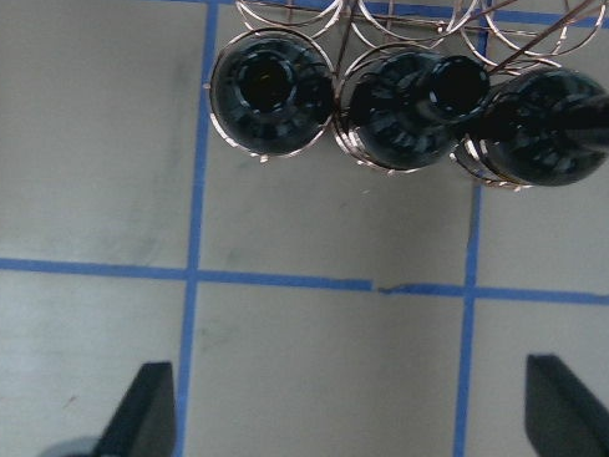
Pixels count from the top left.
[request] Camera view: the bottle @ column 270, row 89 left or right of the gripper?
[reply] Left
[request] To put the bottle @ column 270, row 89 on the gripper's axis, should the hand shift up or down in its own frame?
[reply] Up
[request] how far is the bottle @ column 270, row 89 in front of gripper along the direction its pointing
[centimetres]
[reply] 8.9 cm
